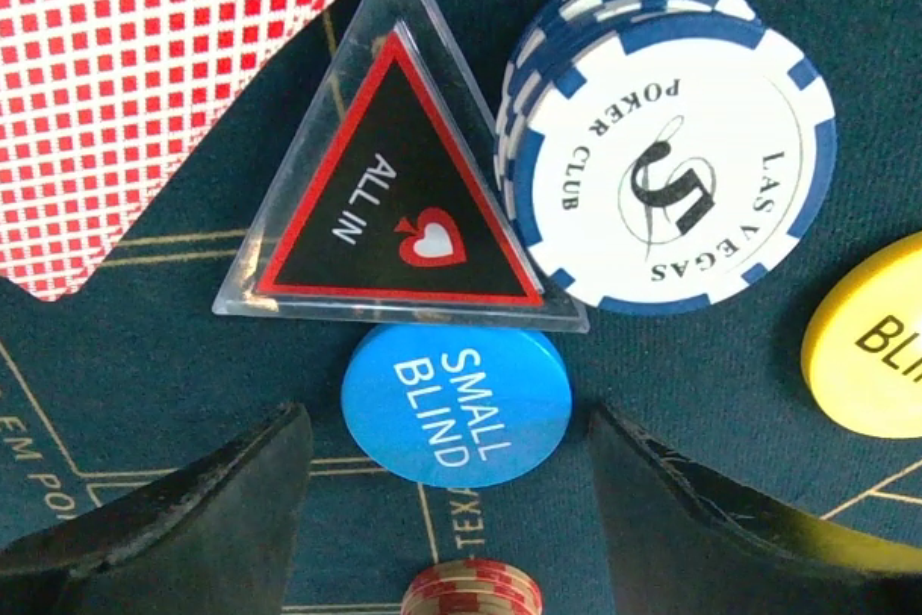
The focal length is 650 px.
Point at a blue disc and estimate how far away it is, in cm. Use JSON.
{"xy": [457, 405], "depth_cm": 14.1}
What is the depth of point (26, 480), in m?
0.171
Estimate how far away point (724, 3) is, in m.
0.083
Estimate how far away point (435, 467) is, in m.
0.153
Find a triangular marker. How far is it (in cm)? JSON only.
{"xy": [389, 200], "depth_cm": 11.0}
